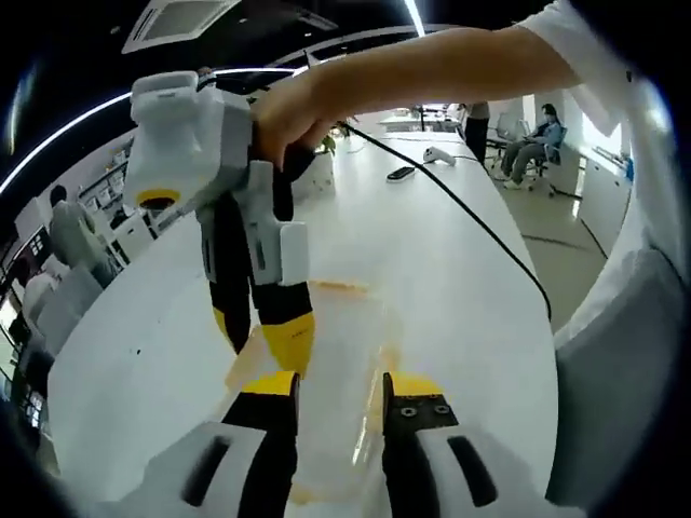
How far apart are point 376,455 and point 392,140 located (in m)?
1.48

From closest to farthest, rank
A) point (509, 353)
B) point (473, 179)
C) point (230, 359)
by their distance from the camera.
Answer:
point (509, 353), point (230, 359), point (473, 179)

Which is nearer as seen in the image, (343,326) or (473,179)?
(343,326)

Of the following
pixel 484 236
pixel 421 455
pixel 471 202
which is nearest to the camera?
pixel 421 455

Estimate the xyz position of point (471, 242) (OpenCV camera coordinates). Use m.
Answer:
(0.219, -0.042, 0.343)

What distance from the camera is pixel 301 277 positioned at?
0.402 ft

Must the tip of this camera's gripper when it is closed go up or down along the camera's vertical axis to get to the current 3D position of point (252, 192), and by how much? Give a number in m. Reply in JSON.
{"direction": "up", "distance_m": 0.089}

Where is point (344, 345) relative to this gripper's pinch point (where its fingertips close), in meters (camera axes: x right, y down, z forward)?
(0.005, 0.038, 0.121)

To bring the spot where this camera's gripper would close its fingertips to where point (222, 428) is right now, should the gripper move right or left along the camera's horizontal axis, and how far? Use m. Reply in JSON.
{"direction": "left", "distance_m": 0.034}

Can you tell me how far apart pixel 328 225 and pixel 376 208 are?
4.51 inches

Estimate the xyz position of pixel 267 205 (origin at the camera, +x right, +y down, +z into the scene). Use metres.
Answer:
(-0.039, -0.032, 0.112)

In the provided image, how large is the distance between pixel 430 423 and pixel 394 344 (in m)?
0.17

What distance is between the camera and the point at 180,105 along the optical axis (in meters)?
0.06

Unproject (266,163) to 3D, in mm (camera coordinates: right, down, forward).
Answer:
(-41, -55, 108)

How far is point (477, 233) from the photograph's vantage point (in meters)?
0.36

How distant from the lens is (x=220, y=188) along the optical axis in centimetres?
11.0

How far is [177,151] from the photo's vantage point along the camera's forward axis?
0.232 ft

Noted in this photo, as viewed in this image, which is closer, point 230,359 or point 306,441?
point 306,441

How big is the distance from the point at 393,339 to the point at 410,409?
0.17 m

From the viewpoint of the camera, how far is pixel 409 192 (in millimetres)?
540

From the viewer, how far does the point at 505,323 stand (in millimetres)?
215

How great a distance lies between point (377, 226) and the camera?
1.429 feet

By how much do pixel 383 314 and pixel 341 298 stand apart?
0.209 ft

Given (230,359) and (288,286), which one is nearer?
(288,286)

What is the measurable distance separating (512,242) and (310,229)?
0.40m

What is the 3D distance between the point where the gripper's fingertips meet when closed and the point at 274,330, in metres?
0.04

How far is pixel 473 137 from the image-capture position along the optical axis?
2.07 m
